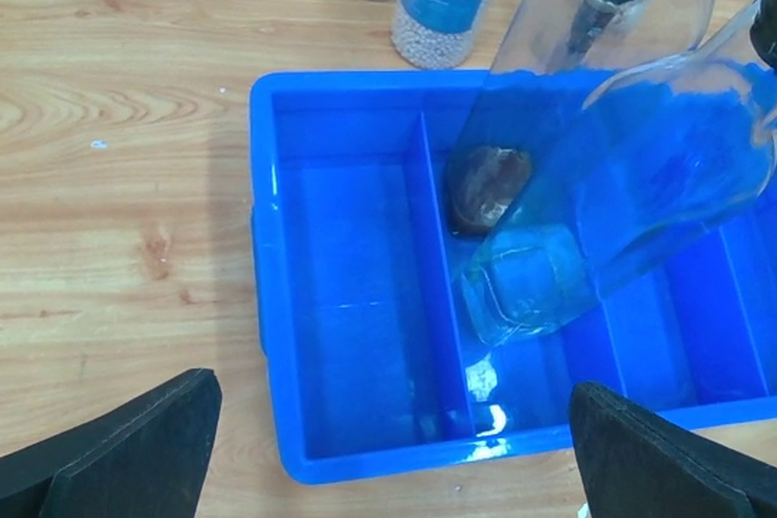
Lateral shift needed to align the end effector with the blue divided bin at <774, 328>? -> right 9.9 inches
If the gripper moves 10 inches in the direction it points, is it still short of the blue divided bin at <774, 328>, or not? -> no
